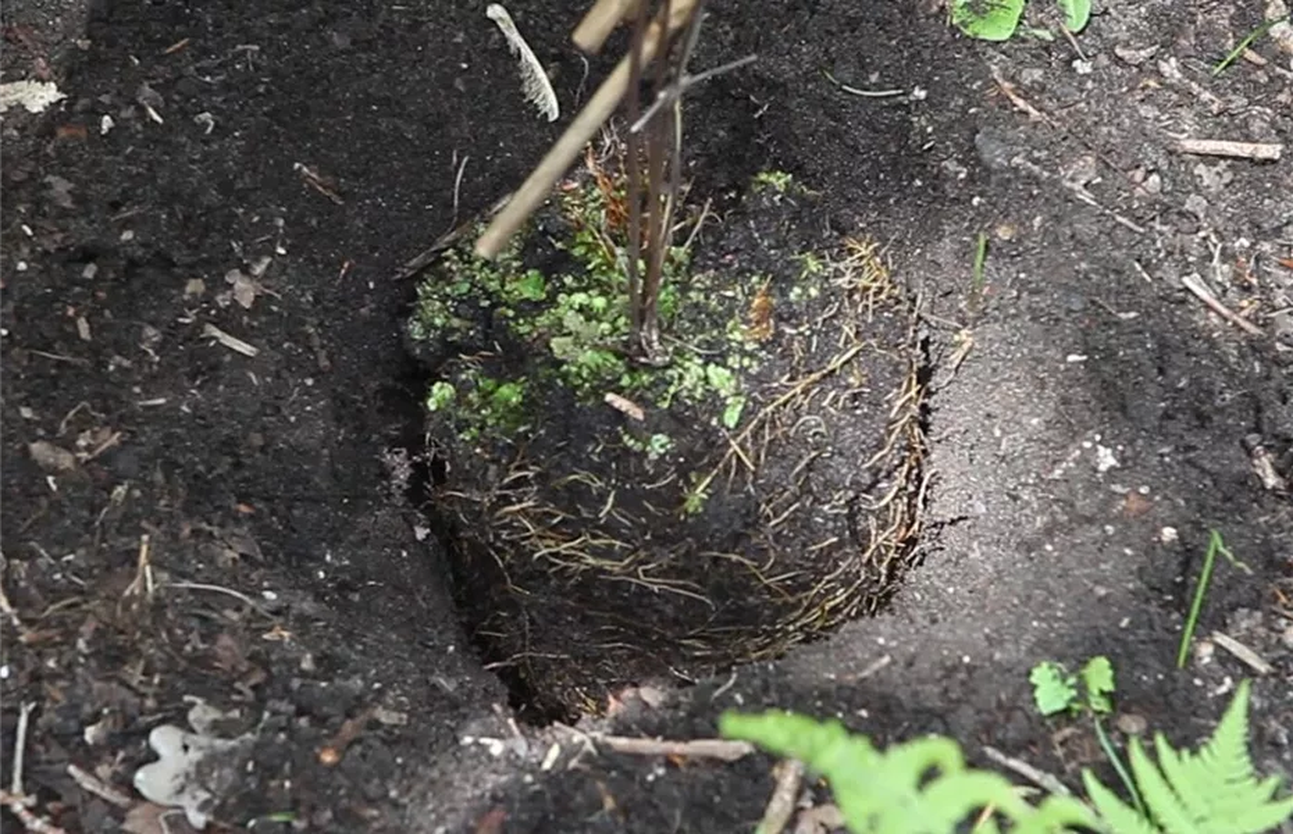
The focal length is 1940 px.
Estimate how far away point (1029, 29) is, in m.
1.06
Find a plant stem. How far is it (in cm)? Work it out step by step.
Location: (1199, 597)
Edge pixels: (1178, 667), (1218, 533)
Span in the image = √((1218 − 1178)² + (667 − 533)²) = 140 px
Real span ≈ 6.5 cm
Depth = focal length × real span ÷ span in the image = 1940 × 6.5 ÷ 140 = 90.1 cm
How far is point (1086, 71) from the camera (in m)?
1.05
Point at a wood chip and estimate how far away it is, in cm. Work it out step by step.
Location: (677, 747)
Edge pixels: (594, 741), (752, 751)
Span in the image = √((752 − 594)² + (751 − 741)²) = 158 px
Real span ≈ 7.0 cm
Depth = focal length × real span ÷ span in the image = 1940 × 7.0 ÷ 158 = 85.9 cm
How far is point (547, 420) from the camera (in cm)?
98.8
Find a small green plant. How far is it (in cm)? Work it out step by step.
Location: (1080, 702)
Edge pixels: (1051, 660), (1143, 812)
Span in the image = √((1143 − 1051)² + (812 − 660)²) = 178 px
Real span ≈ 8.0 cm
Depth = focal length × real span ÷ span in the image = 1940 × 8.0 ÷ 178 = 87.2 cm
